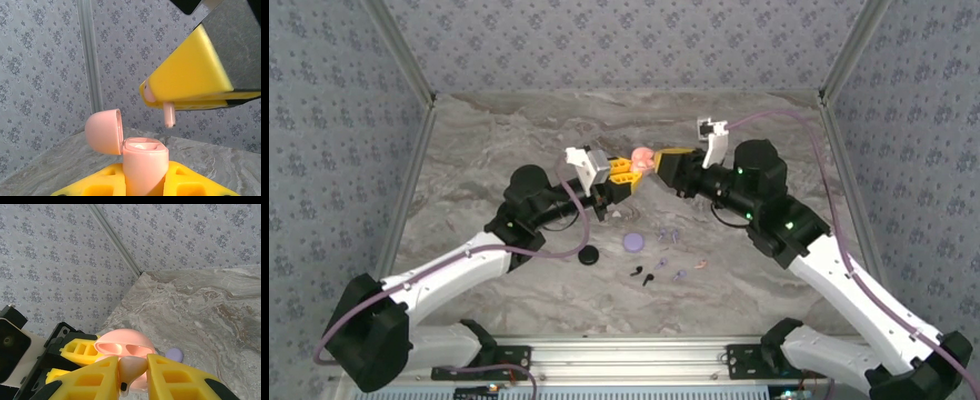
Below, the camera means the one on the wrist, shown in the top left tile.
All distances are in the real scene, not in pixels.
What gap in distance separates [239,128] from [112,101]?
525 millimetres

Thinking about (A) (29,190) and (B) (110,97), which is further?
(B) (110,97)

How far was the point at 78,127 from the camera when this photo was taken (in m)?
0.81

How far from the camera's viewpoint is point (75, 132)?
78.1cm

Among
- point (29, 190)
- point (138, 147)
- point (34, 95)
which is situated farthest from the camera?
point (34, 95)

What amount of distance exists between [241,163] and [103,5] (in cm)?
72.4

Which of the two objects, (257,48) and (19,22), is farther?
(19,22)

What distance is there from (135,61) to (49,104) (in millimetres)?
355

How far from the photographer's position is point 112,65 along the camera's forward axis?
80.2cm

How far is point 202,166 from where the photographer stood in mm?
530

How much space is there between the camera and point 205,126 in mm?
695

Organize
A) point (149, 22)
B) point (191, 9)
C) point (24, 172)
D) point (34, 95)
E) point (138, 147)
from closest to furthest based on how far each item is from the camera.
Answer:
point (138, 147) → point (191, 9) → point (24, 172) → point (34, 95) → point (149, 22)

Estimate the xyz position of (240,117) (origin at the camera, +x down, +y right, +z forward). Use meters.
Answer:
(0.069, 0.381, 0.625)

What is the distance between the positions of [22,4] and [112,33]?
305 mm

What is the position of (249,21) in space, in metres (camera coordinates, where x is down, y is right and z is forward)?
(-0.038, 0.059, 0.092)

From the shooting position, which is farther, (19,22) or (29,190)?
(19,22)

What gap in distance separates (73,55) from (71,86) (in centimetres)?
12.0

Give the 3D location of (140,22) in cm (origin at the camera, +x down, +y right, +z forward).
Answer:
(-27.1, 3.8, 68.7)

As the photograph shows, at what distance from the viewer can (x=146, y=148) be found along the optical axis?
0.09 m

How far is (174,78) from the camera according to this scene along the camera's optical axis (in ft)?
0.31

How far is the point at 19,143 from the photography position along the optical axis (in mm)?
589

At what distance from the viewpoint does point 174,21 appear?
2.077 feet

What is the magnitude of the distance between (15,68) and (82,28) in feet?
1.05
